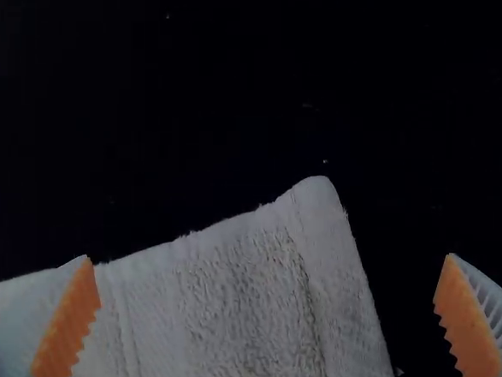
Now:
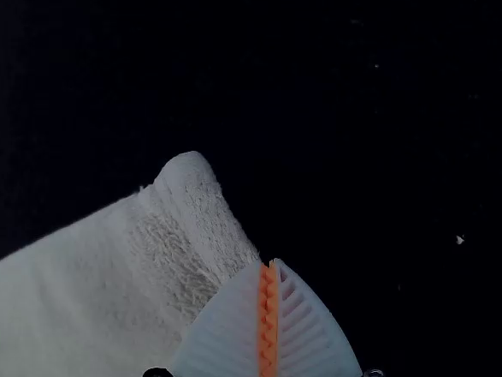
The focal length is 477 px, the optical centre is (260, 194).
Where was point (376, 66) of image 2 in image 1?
[325, 161]
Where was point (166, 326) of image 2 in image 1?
out of view
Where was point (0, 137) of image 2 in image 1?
out of view
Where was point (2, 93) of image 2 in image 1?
out of view
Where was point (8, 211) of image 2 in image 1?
out of view
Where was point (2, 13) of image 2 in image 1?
out of view
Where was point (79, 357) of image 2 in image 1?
out of view
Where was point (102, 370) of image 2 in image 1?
out of view
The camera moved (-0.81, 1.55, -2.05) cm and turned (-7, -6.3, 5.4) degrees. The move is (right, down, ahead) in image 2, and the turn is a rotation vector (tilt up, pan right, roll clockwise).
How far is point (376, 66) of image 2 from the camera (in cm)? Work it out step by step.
Match in image 1: (325, 161)
Lens distortion: too large to triangulate
Depth ≈ 15.6 cm
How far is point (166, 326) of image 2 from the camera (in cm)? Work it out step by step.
Match in image 1: out of view, so can't triangulate
Depth ≈ 17.7 cm
